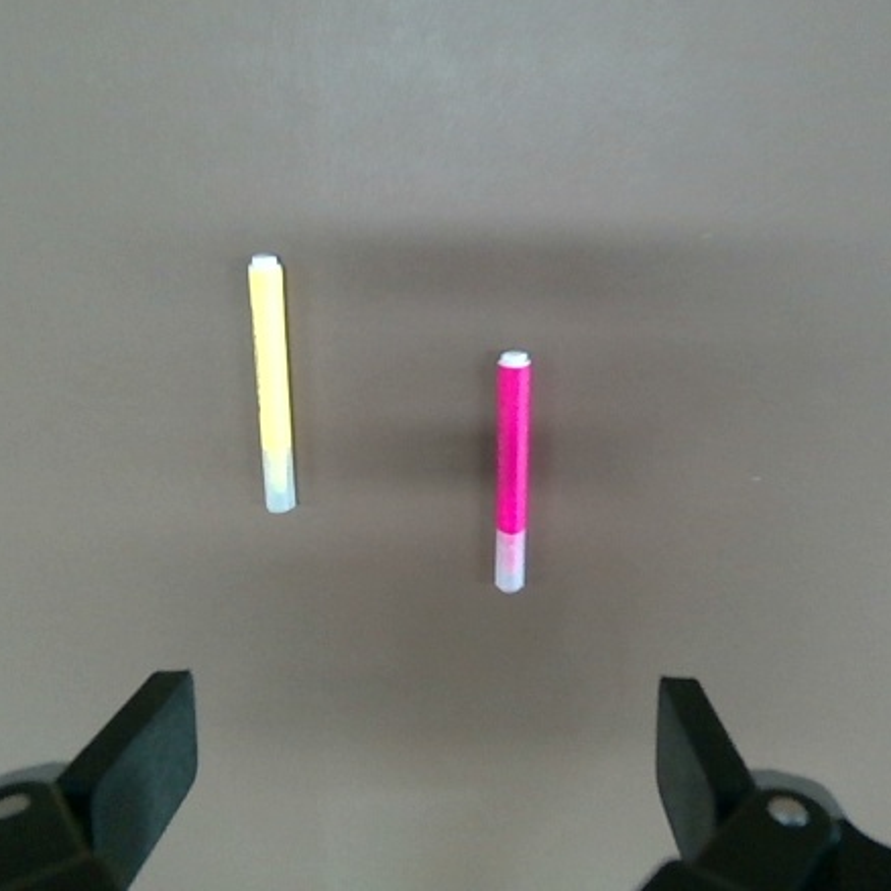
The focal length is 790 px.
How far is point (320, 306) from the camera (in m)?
0.387
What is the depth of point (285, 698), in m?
0.457
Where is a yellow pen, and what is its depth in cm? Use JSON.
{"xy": [273, 385], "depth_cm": 39.2}
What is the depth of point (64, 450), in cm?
41.0
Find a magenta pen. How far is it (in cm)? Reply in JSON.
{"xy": [513, 470], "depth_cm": 40.7}
